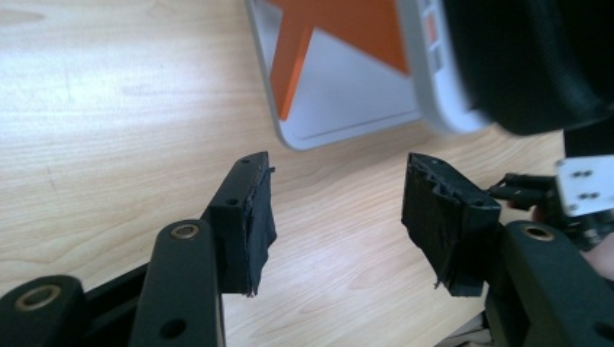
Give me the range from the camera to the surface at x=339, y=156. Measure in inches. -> 12.6 inches.
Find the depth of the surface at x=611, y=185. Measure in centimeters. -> 27.0 centimeters.
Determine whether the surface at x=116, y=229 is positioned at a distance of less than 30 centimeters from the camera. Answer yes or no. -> Yes.
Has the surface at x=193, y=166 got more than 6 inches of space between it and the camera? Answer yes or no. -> Yes.
